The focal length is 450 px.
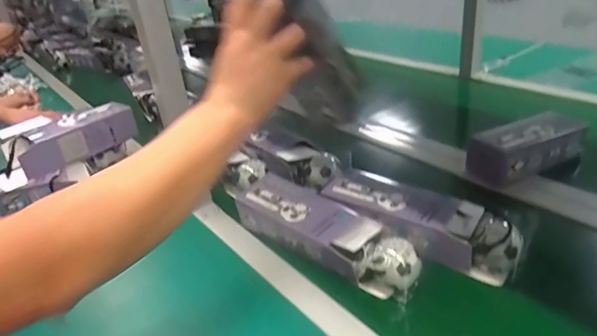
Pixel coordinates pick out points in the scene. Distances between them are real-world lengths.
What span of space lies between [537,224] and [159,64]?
27.31 inches

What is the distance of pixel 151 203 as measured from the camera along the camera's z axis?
443 millimetres

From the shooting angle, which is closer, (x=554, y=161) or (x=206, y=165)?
(x=206, y=165)

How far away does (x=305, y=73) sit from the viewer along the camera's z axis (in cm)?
54.4

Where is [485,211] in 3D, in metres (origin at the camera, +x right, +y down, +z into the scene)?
(0.253, 0.059, 0.605)

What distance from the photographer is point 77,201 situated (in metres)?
0.389

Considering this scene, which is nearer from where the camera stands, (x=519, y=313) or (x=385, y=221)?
(x=385, y=221)

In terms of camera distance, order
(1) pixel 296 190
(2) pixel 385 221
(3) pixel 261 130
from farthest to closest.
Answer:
(3) pixel 261 130, (1) pixel 296 190, (2) pixel 385 221

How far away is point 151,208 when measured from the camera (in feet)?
1.454

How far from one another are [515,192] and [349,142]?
427mm

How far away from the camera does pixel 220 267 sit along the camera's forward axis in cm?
65.4

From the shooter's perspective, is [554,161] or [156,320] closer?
[156,320]

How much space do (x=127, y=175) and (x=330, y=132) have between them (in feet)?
2.186

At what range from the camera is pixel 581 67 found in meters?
1.199

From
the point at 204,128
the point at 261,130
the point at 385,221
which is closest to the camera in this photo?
the point at 204,128

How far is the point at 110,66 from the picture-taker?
6.000 ft

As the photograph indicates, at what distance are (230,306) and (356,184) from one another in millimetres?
258

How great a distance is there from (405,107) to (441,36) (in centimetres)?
95.9

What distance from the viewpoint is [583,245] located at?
2.488ft

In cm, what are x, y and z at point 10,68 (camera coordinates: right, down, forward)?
(-126.4, -43.6, 196.2)

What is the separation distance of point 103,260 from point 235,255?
0.263m

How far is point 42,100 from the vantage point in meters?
1.419

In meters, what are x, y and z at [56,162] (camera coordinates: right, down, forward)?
(-0.466, -0.010, 0.862)
